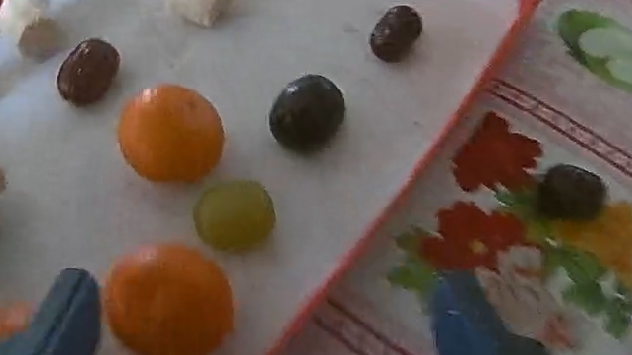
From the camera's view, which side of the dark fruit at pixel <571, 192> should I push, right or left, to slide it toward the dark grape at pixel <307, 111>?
right
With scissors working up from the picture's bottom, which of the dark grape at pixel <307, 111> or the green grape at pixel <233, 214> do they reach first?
the green grape
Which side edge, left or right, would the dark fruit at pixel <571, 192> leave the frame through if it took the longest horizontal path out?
left
